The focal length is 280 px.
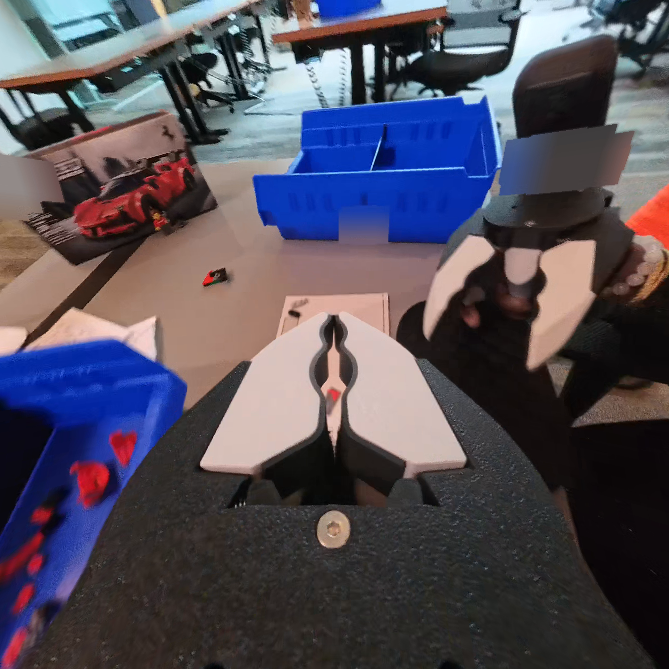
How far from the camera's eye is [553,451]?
19.9 cm

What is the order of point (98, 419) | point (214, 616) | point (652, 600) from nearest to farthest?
point (214, 616) < point (652, 600) < point (98, 419)

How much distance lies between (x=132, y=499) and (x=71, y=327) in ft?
1.41

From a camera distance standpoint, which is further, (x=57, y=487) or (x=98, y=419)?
(x=98, y=419)

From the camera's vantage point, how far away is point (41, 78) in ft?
5.19

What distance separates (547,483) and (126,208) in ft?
2.04

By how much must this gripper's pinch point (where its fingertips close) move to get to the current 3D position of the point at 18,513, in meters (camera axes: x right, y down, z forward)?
(-0.267, 0.159, 0.093)

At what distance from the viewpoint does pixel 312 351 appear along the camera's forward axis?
0.328 ft

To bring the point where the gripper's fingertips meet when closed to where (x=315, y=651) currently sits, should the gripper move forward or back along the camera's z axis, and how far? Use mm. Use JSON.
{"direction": "back", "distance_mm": 107}

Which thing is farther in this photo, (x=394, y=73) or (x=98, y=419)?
(x=394, y=73)

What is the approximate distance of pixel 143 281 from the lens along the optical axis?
41.7cm

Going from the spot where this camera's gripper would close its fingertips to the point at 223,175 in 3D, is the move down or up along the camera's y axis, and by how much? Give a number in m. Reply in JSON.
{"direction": "up", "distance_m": 0.335}

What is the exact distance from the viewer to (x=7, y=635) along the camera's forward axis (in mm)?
190

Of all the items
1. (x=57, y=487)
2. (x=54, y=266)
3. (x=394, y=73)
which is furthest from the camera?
(x=394, y=73)

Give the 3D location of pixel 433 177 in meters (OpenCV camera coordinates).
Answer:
(0.105, -0.166, 0.297)

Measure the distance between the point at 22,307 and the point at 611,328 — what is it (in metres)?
0.77

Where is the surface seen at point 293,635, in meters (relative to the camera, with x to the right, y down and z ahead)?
(-0.006, 0.042, 0.039)

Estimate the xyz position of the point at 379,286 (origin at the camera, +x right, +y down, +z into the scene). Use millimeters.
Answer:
(56, -58, 344)

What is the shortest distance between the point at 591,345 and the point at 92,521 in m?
0.49

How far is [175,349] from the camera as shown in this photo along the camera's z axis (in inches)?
12.94

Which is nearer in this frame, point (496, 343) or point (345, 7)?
point (496, 343)

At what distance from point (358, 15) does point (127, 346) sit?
1788 millimetres

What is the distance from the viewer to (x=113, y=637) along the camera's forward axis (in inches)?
1.54

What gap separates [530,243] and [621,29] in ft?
14.51

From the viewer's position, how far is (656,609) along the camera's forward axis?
0.502ft

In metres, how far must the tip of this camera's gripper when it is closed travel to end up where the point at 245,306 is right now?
0.24

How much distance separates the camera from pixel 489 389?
0.759ft
